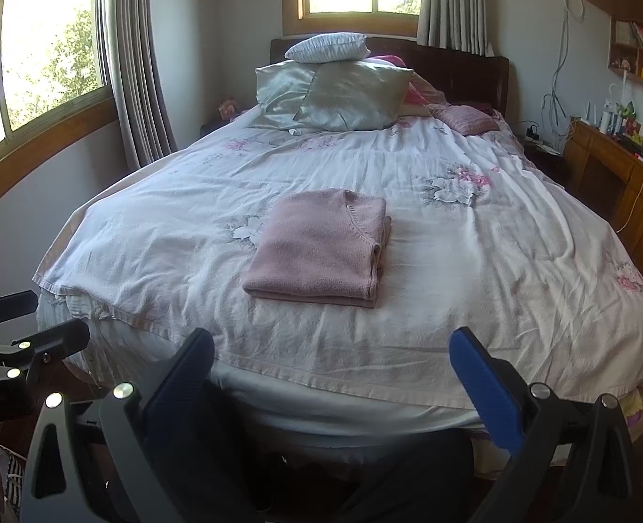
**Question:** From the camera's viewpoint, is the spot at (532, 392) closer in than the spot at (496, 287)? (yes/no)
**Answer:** Yes.

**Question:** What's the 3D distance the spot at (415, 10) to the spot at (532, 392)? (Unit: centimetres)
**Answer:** Just about 246.2 centimetres.

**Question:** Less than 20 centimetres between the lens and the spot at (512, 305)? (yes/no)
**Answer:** No.

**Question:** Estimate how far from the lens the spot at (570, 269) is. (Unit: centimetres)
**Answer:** Depth: 45.2 centimetres.

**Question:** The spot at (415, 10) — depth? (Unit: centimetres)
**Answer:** Depth: 146.4 centimetres.

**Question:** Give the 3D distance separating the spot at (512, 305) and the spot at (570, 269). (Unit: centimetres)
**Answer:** The distance is about 22.5 centimetres.

